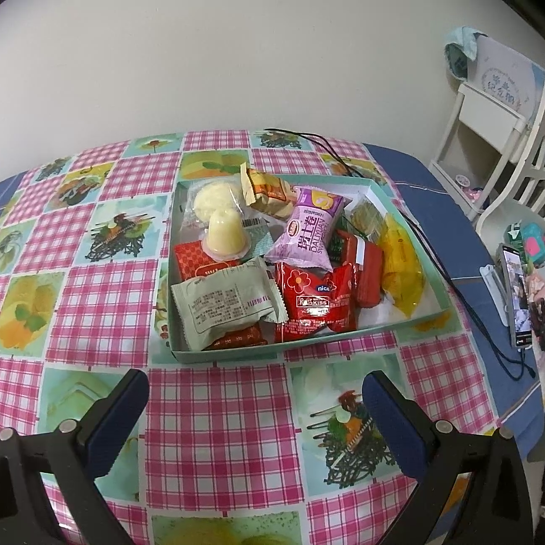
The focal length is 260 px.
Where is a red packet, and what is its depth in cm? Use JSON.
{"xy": [317, 303], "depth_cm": 20.2}
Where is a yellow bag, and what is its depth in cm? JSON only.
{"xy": [403, 281], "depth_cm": 22.3}
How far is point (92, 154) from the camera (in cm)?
40.0
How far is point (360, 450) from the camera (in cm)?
17.3
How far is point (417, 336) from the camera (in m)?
0.238
